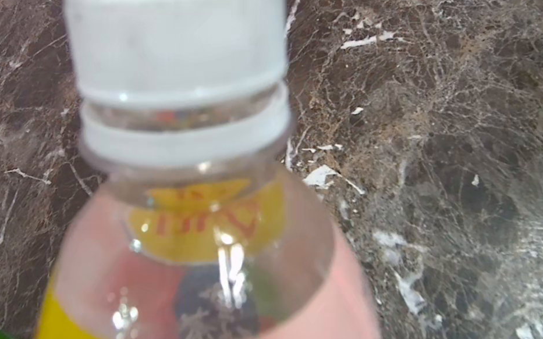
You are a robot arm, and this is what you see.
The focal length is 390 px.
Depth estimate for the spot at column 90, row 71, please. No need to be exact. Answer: 5 cm
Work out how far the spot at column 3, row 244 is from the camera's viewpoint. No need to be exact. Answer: 28 cm
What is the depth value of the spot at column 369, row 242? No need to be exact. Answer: 24 cm
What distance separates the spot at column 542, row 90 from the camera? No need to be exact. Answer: 27 cm
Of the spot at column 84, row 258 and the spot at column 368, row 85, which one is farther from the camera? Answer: the spot at column 368, row 85
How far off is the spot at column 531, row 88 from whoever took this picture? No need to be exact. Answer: 27 cm
